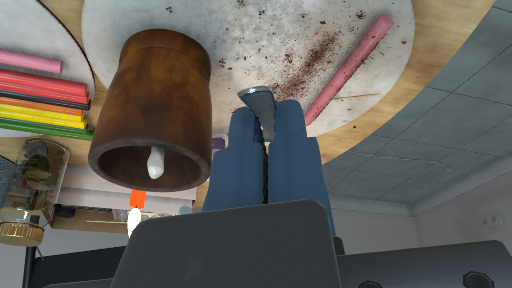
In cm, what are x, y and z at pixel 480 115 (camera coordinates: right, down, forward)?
(113.2, -14.4, 184.7)

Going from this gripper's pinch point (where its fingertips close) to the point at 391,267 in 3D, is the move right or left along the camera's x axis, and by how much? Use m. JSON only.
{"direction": "right", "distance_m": 0.019}

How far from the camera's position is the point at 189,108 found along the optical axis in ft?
1.050

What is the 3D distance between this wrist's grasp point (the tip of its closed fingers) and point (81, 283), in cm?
9.7

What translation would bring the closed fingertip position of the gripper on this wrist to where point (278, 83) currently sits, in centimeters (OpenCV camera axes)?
(2.0, -6.6, 27.5)

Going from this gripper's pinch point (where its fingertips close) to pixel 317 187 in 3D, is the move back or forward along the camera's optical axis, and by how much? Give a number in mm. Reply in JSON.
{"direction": "back", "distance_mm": 56}

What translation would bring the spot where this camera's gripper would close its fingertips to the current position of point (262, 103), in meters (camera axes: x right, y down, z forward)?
(-0.004, -0.009, -0.026)

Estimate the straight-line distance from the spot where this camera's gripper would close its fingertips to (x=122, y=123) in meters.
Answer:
0.179

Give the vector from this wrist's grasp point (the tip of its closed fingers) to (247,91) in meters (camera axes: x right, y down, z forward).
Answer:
(-0.009, -0.010, -0.047)

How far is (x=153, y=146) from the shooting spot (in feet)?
0.963

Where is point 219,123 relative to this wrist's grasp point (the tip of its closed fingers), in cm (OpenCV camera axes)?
(-5.7, -2.3, 34.9)

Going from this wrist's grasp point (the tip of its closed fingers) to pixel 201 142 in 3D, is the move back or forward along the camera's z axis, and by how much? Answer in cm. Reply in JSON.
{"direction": "forward", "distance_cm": 16.0}

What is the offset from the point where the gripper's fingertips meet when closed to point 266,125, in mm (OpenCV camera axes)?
(-2, -2, 1)

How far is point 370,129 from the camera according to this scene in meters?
0.532

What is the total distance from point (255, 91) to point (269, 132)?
0.061m

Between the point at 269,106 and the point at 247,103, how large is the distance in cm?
1.1

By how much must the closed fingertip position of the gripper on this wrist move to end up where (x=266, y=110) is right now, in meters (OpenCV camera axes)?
(-0.002, -0.007, -0.017)

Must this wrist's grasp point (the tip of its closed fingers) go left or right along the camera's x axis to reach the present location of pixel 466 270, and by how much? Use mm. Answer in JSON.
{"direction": "right", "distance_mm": 30}

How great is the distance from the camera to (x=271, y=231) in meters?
0.052
